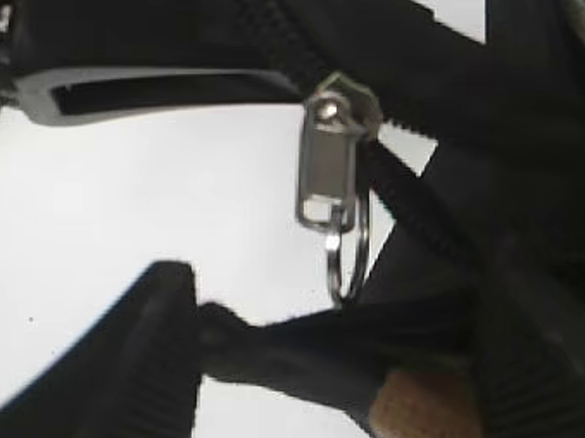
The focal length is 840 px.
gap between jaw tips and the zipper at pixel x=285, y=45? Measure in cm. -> 4.4 cm.
